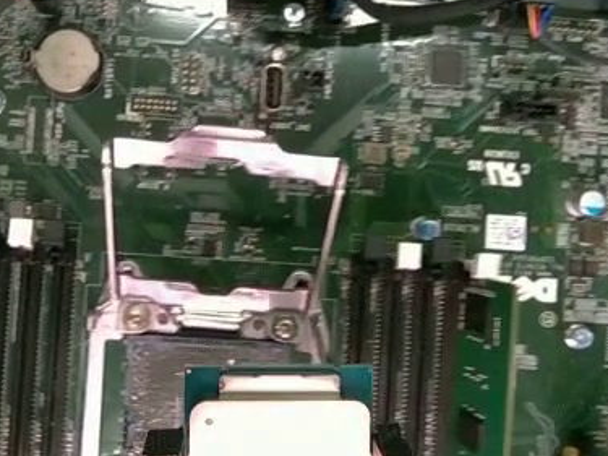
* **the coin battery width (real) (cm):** 2.2
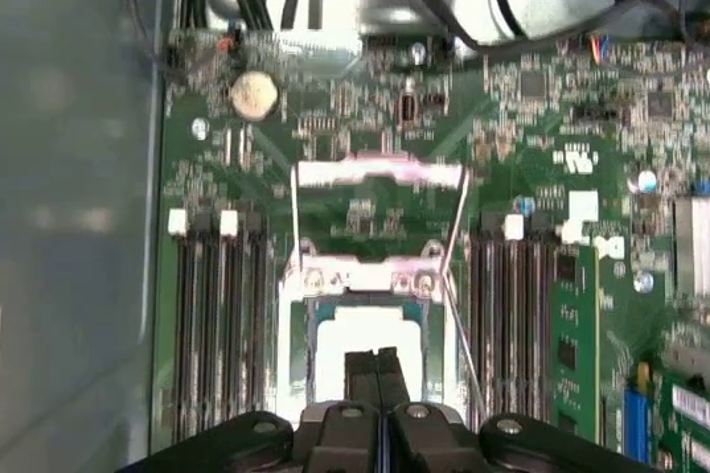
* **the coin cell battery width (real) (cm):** 2.1
